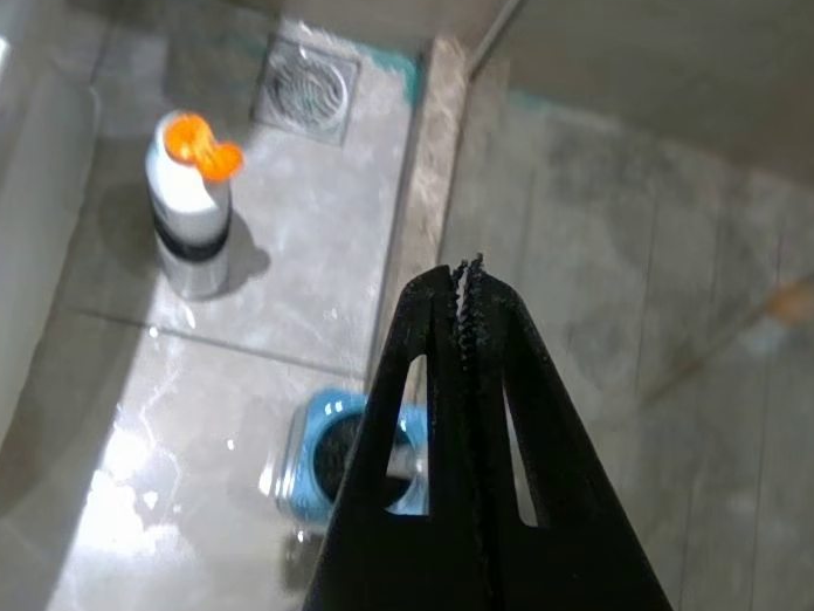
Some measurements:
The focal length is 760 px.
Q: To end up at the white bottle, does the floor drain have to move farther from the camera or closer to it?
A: closer
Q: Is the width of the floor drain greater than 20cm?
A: no
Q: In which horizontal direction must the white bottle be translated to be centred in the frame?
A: right
